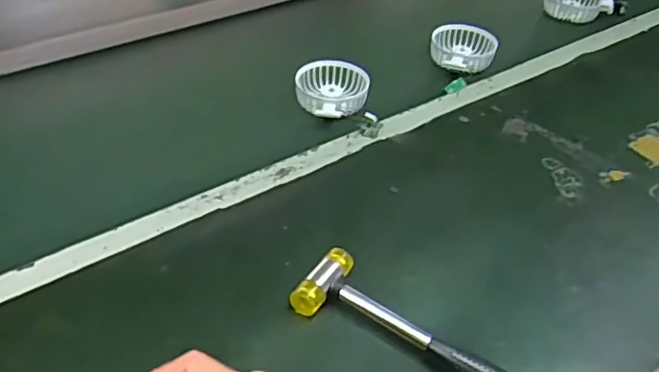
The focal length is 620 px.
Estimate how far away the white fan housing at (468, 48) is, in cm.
85.2
